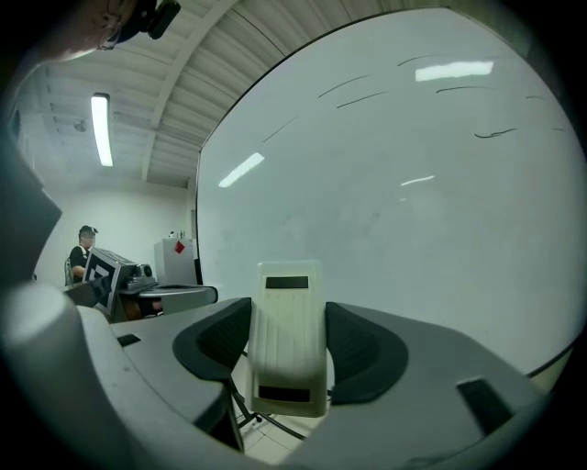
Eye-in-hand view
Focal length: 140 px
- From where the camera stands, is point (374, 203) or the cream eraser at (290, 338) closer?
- the cream eraser at (290, 338)
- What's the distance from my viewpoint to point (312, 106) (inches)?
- 8.5in
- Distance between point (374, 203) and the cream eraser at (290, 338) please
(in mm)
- 176mm
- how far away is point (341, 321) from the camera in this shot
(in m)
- 0.071m
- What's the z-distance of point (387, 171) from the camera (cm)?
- 15.3cm
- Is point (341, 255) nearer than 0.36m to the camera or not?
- yes
